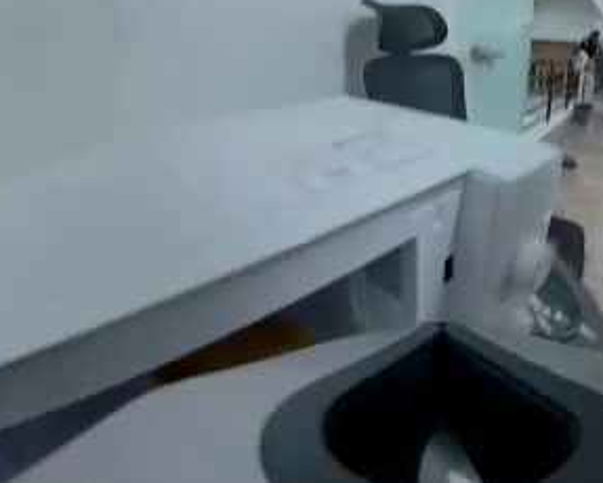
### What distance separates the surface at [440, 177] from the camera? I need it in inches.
6.3 in from the camera.

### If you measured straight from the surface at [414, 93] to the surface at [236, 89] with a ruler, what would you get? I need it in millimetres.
Somewhere around 492 mm.

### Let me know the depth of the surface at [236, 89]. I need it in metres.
That's 0.724 m.

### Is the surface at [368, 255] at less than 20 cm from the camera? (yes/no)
Yes.

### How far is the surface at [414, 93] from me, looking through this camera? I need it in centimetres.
Around 81.8 cm.

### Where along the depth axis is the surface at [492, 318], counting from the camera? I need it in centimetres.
It's roughly 20.9 cm from the lens.

